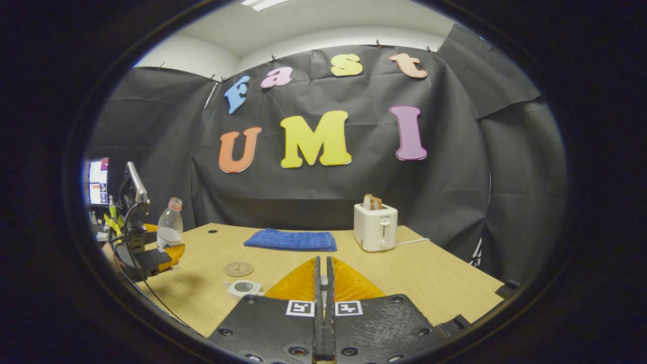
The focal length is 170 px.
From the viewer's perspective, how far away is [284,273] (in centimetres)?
39.3

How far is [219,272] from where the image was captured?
1.131 ft

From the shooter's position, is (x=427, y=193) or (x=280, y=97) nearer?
(x=427, y=193)

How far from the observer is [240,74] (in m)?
0.997

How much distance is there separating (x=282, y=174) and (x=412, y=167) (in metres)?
0.643

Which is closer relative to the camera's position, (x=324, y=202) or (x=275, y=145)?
(x=324, y=202)

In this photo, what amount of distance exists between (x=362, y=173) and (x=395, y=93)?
53.6 cm

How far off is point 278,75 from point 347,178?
3.272ft

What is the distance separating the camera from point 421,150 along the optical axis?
63.1 cm

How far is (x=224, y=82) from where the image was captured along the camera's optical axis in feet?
3.384

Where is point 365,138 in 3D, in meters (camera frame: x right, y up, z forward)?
(0.189, 0.254, 0.732)

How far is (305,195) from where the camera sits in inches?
31.29

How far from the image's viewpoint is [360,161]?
0.738m

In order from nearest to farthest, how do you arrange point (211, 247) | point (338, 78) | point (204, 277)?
point (204, 277) < point (211, 247) < point (338, 78)

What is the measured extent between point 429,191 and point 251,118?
114.1 cm

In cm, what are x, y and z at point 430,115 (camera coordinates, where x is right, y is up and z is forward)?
(51.6, 39.0, 60.3)

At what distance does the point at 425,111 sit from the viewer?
611 mm

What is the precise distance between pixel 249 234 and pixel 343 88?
1030 millimetres

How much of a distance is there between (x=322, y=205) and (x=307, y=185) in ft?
0.439

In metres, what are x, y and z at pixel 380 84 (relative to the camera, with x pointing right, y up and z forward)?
(0.309, 0.647, 0.713)

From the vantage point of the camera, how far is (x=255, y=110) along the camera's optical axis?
2.994 ft

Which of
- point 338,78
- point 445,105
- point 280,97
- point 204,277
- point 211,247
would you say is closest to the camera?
point 204,277

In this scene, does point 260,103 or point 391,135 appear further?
point 260,103
